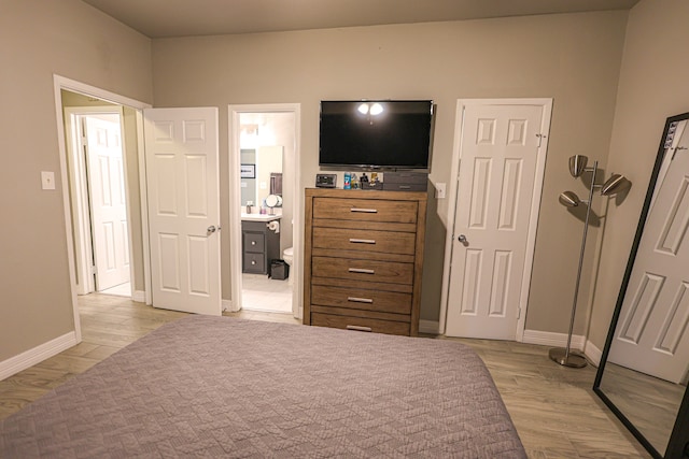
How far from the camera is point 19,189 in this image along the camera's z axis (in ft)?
7.57

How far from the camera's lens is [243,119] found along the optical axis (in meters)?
4.91

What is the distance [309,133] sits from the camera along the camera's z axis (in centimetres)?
316

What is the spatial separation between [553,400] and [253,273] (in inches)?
153

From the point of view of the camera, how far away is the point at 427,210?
10.0 ft

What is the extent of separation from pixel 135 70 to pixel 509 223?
3.87 m

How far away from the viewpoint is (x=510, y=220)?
296 centimetres

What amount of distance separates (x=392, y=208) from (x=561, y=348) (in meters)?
2.04

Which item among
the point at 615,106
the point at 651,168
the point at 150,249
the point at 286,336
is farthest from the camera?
the point at 150,249

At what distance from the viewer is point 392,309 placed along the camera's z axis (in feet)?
8.95

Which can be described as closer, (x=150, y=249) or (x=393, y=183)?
(x=393, y=183)

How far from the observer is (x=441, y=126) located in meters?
2.94

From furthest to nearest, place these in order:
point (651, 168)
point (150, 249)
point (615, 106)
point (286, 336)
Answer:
point (150, 249), point (615, 106), point (651, 168), point (286, 336)

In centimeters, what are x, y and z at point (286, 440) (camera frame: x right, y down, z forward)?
(-17, 63, 98)

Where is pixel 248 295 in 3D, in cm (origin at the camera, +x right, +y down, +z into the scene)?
(-119, 81, 405)

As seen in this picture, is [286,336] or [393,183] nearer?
[286,336]

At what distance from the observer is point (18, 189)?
7.55 feet

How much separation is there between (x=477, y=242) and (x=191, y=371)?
8.37 ft

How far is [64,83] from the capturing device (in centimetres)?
255

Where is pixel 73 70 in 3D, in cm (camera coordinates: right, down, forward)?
(-217, -128, 262)

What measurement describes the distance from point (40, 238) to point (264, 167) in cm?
286

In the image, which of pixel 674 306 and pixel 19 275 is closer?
pixel 674 306

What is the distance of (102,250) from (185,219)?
1607 millimetres
